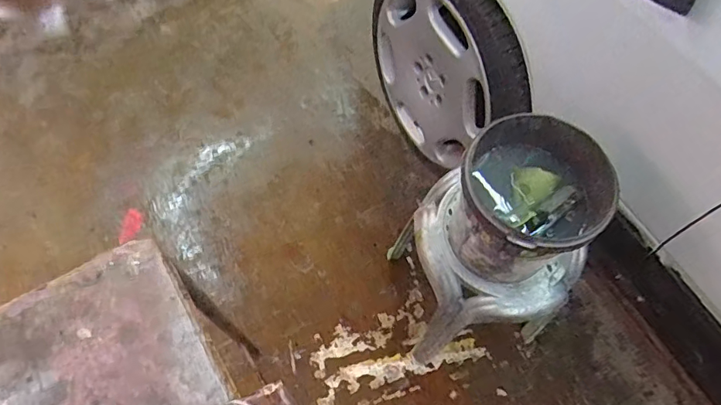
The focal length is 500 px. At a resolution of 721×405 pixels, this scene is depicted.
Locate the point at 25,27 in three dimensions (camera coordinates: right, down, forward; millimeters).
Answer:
(-1117, -584, 1652)

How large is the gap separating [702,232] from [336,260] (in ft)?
2.692

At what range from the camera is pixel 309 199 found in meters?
1.403

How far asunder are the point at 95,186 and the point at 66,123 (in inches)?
9.49

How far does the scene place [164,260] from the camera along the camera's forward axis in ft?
1.972

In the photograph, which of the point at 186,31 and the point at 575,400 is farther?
the point at 186,31

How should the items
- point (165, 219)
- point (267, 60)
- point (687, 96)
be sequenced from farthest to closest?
point (267, 60) > point (165, 219) > point (687, 96)

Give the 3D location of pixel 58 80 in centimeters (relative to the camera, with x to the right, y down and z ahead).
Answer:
(-94.3, -38.0, 154.8)

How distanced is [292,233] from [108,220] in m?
0.518

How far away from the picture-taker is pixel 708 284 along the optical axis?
0.831 m

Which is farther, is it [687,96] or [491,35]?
[491,35]

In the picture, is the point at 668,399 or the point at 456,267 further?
the point at 668,399

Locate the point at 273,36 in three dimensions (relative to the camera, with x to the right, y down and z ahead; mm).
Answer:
(-293, -559, 1670)

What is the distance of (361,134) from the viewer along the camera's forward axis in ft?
4.786

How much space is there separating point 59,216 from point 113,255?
37.19 inches

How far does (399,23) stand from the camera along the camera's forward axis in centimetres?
125.8

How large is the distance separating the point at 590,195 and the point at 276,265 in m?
0.815

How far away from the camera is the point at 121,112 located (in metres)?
1.508

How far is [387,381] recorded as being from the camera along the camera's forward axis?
1200 millimetres

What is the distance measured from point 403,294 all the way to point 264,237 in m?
0.403

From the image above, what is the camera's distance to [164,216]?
1.396m

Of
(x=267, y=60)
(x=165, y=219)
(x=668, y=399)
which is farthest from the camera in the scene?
(x=267, y=60)

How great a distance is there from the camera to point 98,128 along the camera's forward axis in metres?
1.482
